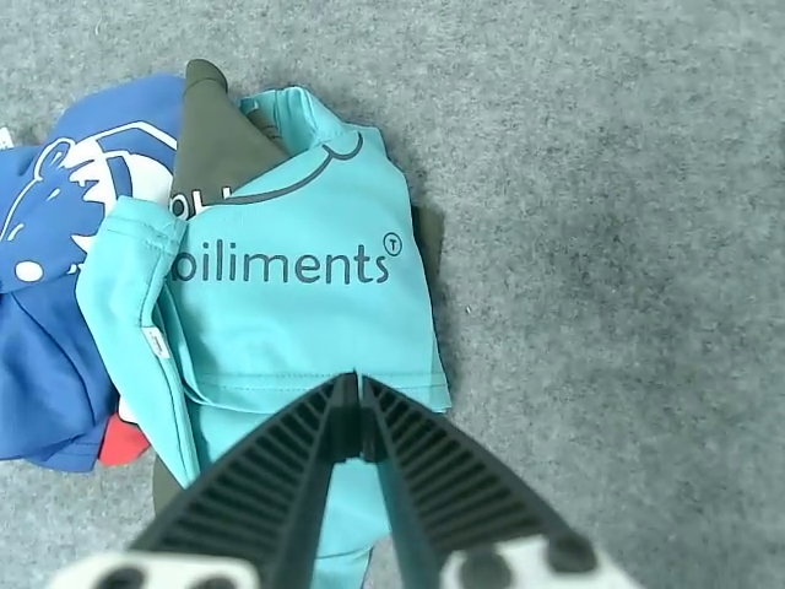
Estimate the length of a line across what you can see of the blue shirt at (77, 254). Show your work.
Actual size ≈ 20.3 cm
Edge pixels: (55, 468), (94, 94)
Size in the image = sqrt((94 - 55)^2 + (468 - 94)^2) = 376 px
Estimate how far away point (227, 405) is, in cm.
24.3
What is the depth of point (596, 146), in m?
0.306
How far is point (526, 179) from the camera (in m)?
0.308
